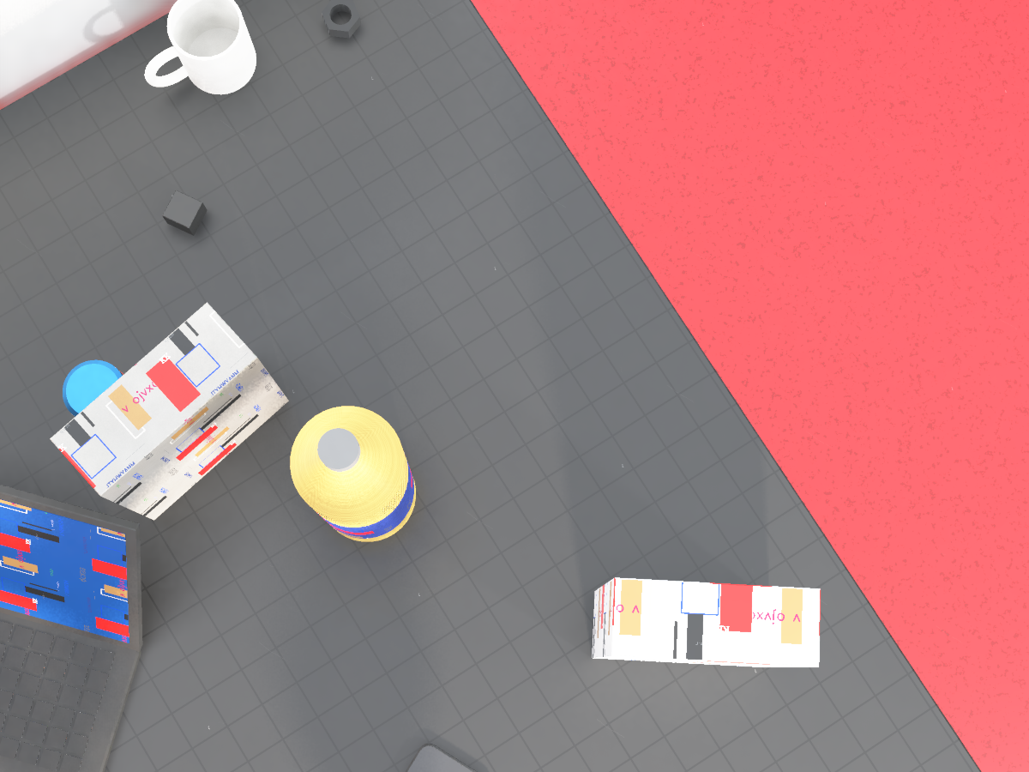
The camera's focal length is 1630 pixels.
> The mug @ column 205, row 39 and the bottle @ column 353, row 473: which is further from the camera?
mug
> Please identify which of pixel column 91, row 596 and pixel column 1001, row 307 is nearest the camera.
pixel column 91, row 596
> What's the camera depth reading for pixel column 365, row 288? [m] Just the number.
1.52
